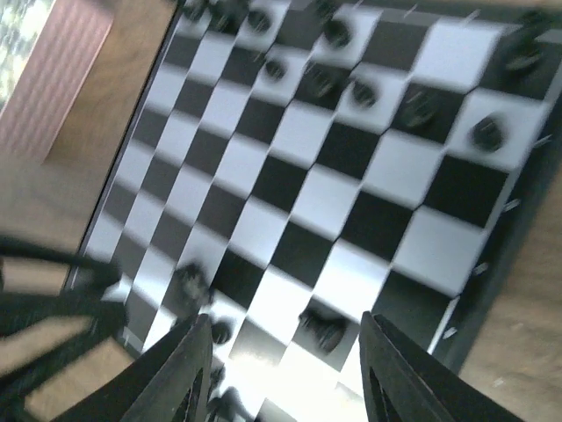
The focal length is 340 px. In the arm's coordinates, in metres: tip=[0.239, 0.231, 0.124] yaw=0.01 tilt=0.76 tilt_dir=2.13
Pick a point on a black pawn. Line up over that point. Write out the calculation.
Black pawn: at (486, 132)
Spot straight below the gripper: (364, 309)
Gap right in the image ≈ 0.062 m
Gap up in the image ≈ 0.082 m
Image right, in the arm's axes = (cos(yaw), sin(yaw)) = (cos(0.01), sin(0.01)) = (1.000, 0.010)
Image up, in the arm's axes = (-sin(yaw), cos(yaw)) = (-0.010, 1.000)
Move = gap right × image right + gap up × image up = 0.062 × (1.000, 0.010) + 0.082 × (-0.010, 1.000) = (0.061, 0.083) m
Goal = tip + move = (0.239, 0.231) + (0.061, 0.083) = (0.300, 0.314) m
Length of the move = √(0.061² + 0.083²) = 0.103 m
Lined up to begin with (within 0.02 m)? 0.103 ≥ 0.02, so no
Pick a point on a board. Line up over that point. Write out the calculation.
Board: at (307, 200)
Spot straight below the gripper: (364, 309)
Gap right in the image ≈ -0.030 m
Gap up in the image ≈ 0.059 m
Image right, in the arm's axes = (cos(yaw), sin(yaw)) = (cos(0.01), sin(0.01)) = (1.000, 0.010)
Image up, in the arm's axes = (-sin(yaw), cos(yaw)) = (-0.010, 1.000)
Move = gap right × image right + gap up × image up = -0.030 × (1.000, 0.010) + 0.059 × (-0.010, 1.000) = (-0.031, 0.059) m
Goal = tip + move = (0.239, 0.231) + (-0.031, 0.059) = (0.208, 0.290) m
Length of the move = √((-0.031)² + 0.059²) = 0.067 m
Lined up to begin with (within 0.02 m)? 0.067 ≥ 0.02, so no
